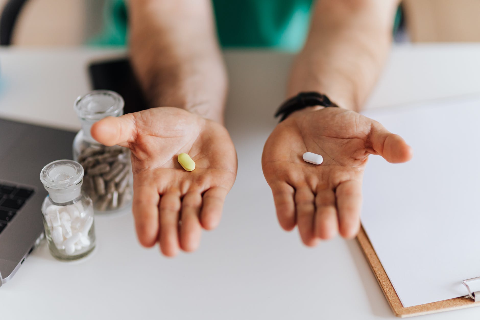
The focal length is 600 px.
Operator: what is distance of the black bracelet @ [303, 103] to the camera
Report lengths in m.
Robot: About 0.597m
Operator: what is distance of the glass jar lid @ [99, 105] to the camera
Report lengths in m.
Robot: About 0.527m
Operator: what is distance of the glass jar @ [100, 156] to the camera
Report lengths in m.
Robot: About 0.534m
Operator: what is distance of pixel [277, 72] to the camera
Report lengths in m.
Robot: About 0.732m
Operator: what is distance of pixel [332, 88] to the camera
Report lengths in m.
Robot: About 0.656m
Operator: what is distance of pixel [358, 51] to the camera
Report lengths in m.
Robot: About 0.712m
